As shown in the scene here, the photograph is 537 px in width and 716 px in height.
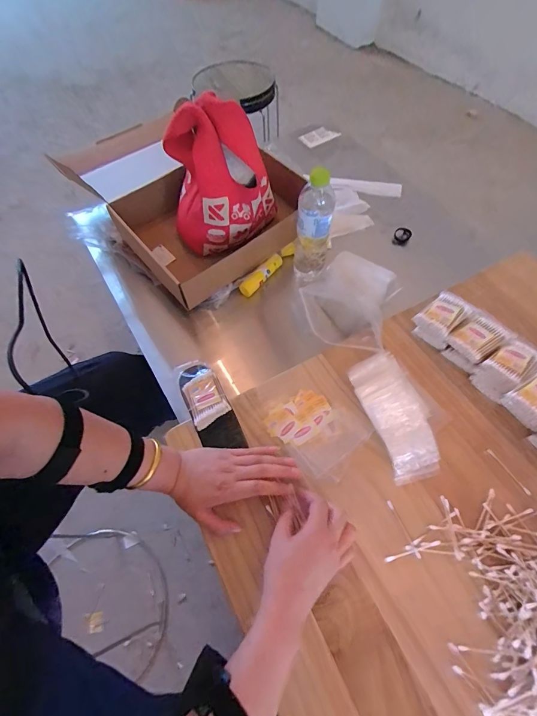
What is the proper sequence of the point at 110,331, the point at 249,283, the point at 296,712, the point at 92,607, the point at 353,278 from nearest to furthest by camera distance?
the point at 296,712, the point at 353,278, the point at 249,283, the point at 92,607, the point at 110,331

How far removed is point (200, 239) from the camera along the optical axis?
68.1 cm

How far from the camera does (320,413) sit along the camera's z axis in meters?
0.529

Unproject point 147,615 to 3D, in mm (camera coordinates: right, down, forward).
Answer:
(-292, 622, 831)

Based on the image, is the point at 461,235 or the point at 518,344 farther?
the point at 461,235

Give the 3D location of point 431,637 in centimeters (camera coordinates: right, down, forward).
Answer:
(18.6, 31.9, 39.3)

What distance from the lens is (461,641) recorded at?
391 millimetres

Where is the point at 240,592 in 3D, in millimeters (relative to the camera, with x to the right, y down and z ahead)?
(-35, 292, 429)

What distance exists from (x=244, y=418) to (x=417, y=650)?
0.343 meters

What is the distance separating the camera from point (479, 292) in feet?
2.080

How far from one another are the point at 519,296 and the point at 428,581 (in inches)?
19.97

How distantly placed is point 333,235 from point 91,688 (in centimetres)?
85.6

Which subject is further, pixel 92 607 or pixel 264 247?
pixel 92 607

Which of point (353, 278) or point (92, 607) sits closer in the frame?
point (353, 278)

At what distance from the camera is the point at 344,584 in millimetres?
422

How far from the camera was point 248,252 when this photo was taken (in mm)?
635

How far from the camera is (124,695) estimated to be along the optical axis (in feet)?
1.306

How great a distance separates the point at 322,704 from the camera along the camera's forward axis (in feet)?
1.201

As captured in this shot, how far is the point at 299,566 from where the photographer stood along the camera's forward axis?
0.379 m

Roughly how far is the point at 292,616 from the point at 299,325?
1.446 feet

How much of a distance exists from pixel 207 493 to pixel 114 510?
0.656 meters

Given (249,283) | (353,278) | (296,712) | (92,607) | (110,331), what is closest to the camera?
(296,712)

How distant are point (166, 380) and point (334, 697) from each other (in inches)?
19.62
